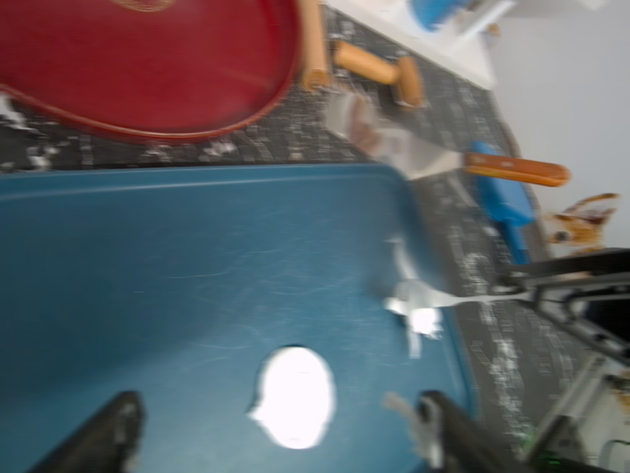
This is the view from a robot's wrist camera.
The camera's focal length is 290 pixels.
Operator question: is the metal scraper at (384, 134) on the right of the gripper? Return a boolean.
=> true
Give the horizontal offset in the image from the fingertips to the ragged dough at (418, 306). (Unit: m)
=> right by 0.128m
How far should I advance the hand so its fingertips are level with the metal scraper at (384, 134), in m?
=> 0.305m
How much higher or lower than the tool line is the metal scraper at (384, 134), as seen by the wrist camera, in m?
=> up by 0.035m
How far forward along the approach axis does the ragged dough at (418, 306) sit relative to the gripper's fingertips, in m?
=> 0.157m
